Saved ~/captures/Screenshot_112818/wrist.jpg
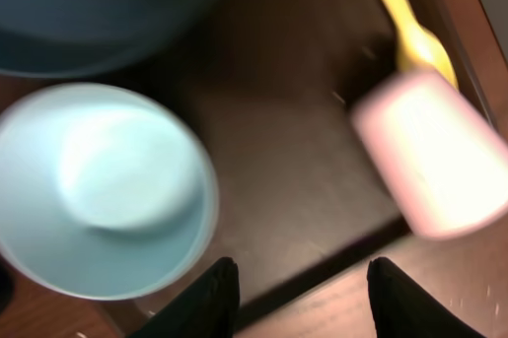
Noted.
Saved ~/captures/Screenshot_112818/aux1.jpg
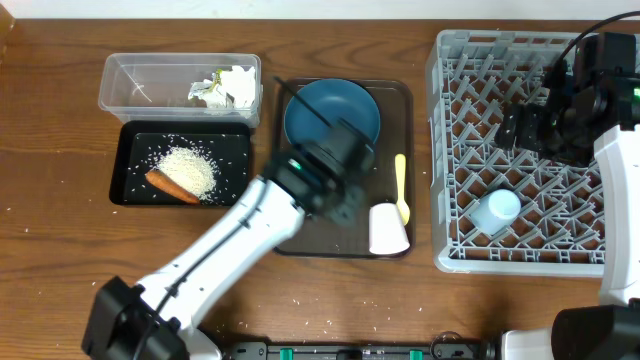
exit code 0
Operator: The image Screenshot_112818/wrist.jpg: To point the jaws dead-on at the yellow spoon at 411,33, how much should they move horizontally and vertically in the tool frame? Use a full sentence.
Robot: The alignment correction needed for the yellow spoon at 411,33 in the gripper's own frame is 7.3 cm right and 5.6 cm up.
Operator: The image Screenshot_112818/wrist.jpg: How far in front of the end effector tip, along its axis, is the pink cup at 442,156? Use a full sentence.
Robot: Along the gripper's pointing direction, the pink cup at 442,156 lies ahead of the fingertips by 8.6 cm.
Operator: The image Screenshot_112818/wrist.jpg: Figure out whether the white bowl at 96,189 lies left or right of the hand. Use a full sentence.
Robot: Relative to my fingers, the white bowl at 96,189 is on my left.
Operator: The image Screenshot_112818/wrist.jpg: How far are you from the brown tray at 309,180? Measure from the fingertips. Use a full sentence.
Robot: The distance separating the brown tray at 309,180 from the fingertips is 13.3 cm.
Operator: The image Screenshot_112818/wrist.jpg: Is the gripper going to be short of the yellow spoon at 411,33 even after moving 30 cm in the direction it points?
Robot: No.
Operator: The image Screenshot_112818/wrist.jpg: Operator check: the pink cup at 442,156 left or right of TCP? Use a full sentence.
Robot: To reach the pink cup at 442,156, the hand has to go right.
